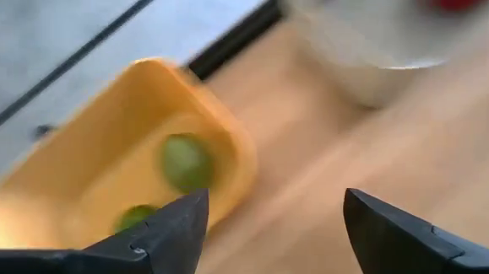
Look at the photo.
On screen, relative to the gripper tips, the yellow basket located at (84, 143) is higher.
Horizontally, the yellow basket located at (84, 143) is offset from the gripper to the left.
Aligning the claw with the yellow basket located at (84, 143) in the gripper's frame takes 0.172 m to the left and 0.028 m down.
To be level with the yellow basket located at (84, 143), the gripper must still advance 0.161 m.
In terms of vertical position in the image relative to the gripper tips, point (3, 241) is further down.
